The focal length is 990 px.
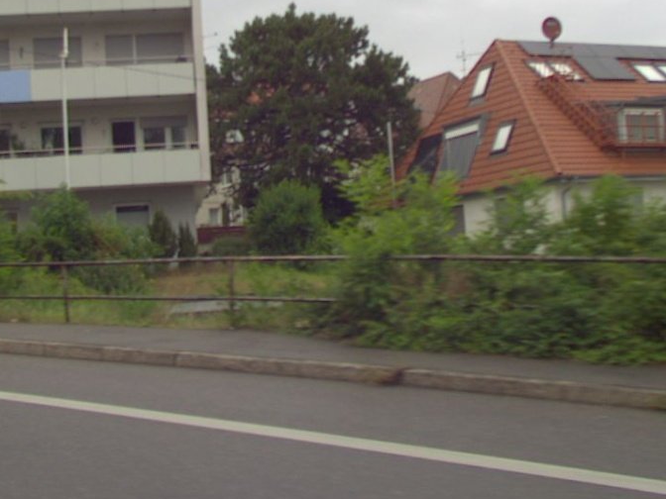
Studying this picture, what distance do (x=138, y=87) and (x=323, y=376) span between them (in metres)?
23.7

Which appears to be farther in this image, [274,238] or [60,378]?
[274,238]

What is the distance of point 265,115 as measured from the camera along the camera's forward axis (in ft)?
152

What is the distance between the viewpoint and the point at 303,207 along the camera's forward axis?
34.9m

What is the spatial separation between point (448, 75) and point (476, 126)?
3221cm

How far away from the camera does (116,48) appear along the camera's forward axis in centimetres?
3265

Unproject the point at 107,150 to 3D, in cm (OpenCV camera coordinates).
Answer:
(-720, -307, 3085)

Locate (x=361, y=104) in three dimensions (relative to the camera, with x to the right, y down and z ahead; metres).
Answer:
(1.20, -6.46, 45.48)

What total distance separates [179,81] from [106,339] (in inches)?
829

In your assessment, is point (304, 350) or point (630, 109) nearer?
point (304, 350)

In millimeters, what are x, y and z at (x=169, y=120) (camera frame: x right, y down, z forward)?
(-5523, -4231, 32868)

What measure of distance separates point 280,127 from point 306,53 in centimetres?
404

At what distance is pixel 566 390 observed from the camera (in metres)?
7.84

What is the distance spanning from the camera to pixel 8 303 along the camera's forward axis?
14005 mm

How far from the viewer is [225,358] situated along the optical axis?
9649 millimetres

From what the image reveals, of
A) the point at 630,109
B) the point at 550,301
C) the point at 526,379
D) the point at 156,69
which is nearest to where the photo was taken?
the point at 526,379

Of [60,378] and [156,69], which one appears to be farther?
[156,69]

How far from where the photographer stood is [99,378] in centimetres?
943

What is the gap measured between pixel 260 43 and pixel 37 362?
39.6 meters

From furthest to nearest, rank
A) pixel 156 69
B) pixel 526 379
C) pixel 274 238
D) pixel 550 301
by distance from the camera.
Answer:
1. pixel 274 238
2. pixel 156 69
3. pixel 550 301
4. pixel 526 379

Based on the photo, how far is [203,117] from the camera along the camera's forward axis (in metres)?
31.5

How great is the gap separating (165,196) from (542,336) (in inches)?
964

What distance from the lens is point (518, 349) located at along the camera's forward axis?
937cm
